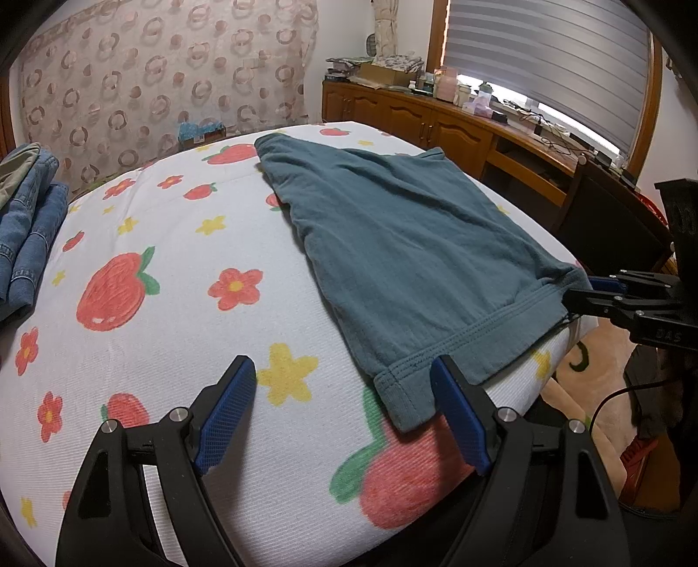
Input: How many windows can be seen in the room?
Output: One window
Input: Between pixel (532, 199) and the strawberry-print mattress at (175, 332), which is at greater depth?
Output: pixel (532, 199)
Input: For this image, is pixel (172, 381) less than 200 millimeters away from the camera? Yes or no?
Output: yes
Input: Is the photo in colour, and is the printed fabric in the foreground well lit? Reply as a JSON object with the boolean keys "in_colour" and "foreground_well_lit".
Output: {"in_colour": true, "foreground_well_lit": true}
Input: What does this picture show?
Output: Black robotic grippers with blue pads are at a white bed covering printed with fruit and flowers, where a blue-grey garment lies spread out in a room with a wooden cabinet and a window.
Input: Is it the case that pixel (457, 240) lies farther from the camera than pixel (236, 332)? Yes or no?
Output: yes
